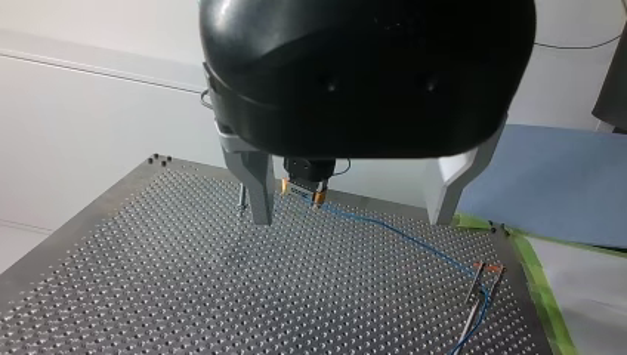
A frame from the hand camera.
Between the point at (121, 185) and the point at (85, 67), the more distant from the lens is the point at (85, 67).
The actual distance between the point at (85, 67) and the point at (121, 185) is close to 0.79 m.
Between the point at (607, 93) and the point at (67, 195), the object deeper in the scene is the point at (67, 195).
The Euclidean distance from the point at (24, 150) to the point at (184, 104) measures 0.66 m.
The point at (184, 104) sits 1.46 m from the camera.
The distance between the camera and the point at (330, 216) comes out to 0.92 m.
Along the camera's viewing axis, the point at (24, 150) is 1.63 m out.
